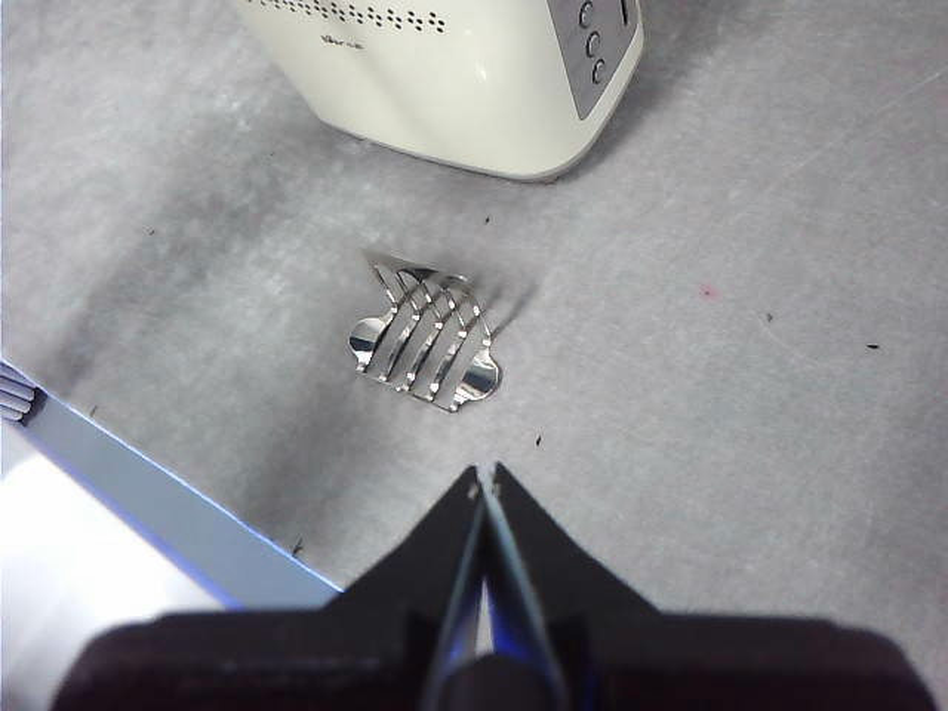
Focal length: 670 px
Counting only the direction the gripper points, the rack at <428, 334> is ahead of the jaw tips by 0.312 metres.
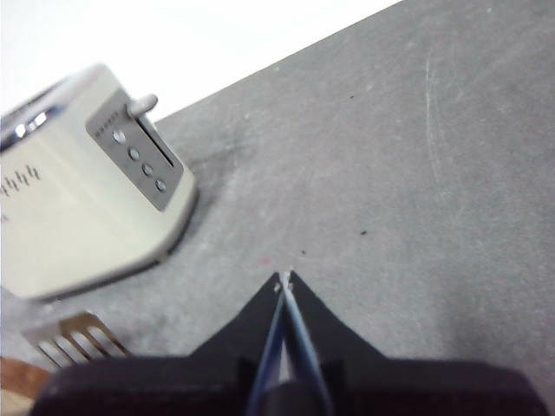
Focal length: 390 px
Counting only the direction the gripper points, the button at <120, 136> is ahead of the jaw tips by 0.269 metres.
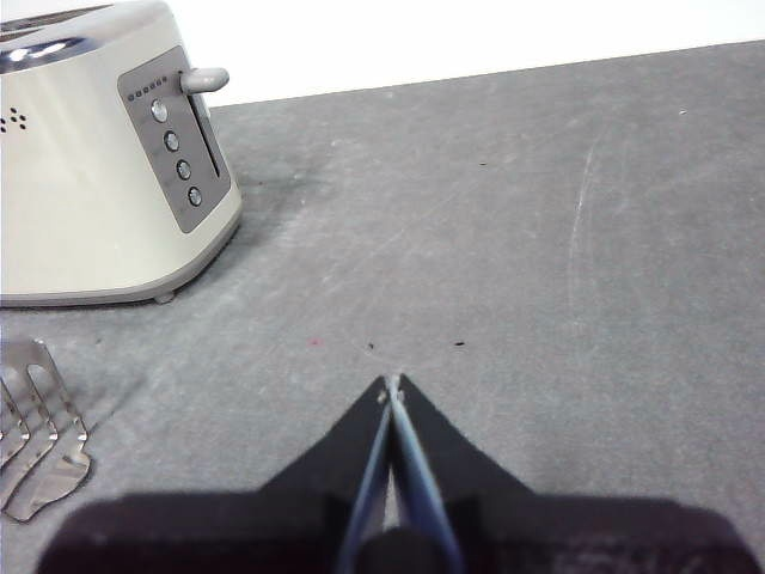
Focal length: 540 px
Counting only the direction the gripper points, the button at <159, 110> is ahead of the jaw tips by 0.265 metres.
